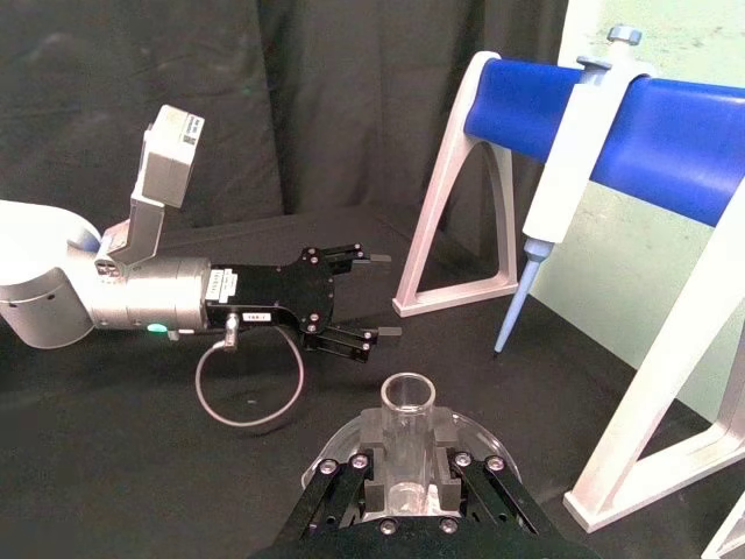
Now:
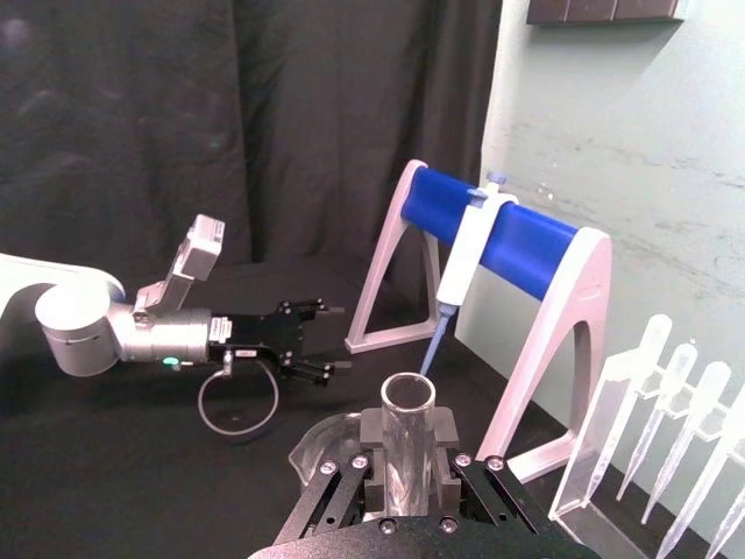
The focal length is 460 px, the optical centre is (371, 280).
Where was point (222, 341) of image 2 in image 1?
[224, 301]
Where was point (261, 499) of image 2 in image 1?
[278, 515]
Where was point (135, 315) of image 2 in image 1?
[98, 264]
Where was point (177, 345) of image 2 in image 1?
[161, 306]
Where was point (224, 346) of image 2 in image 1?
[226, 307]
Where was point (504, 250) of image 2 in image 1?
[635, 153]
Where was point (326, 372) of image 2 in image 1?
[366, 341]
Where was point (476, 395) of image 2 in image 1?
[568, 370]
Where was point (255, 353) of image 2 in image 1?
[269, 316]
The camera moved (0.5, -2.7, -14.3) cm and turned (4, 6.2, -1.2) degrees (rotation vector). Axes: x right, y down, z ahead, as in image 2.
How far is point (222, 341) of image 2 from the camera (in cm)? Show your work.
In image 1: (224, 301)
Lens distortion: small
Without the rotation = (224, 301) rotated by (-4, -6.2, 1.2) degrees = (165, 331)
Parallax in x = 165 - 222 = -57 px
Pixels from centre = 165 - 371 = -206 px
Depth = (focal length * move right - pixels from centre * move ahead) / parallax = (460 * 0.5 - (-206) * (-14.3)) / (-57) = (230 - 2945.8) / (-57) = -2715.8 / (-57) = 47.6 cm
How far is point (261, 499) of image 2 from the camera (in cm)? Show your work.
In image 1: (278, 515)
Lens distortion: small
Without the rotation = (278, 515) rotated by (-4, -6.2, 1.2) degrees = (214, 562)
Parallax in y = 562 - 499 = 63 px
Pixels from centre = 562 - 280 = 282 px
Depth = (focal length * move down - pixels from centre * move ahead) / parallax = (460 * (-2.7) - 282 * (-14.3)) / 63 = (-1242 - (-4032.6)) / 63 = 2790.6 / 63 = 44.3 cm
